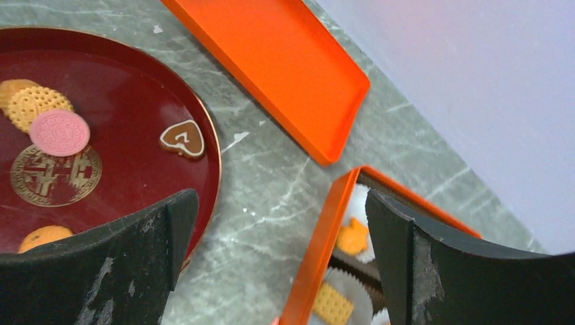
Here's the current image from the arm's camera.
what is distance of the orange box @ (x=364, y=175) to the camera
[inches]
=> About 14.0in.
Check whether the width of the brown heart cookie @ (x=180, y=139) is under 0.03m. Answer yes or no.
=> No.
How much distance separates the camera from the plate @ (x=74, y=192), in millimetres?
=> About 278mm.
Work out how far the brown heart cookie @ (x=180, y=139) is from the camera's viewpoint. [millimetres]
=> About 324mm.
